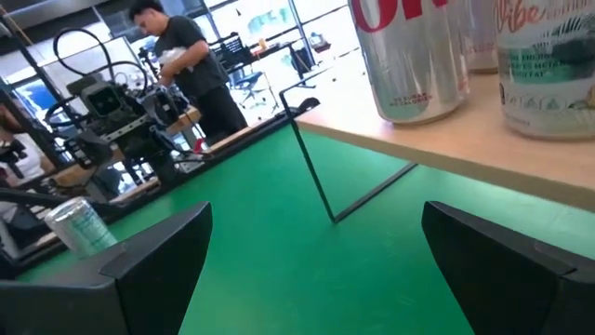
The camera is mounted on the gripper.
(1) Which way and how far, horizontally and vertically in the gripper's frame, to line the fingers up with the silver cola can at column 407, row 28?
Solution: Right by 53 mm, up by 69 mm.
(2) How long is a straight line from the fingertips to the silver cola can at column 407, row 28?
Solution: Roughly 128 mm.
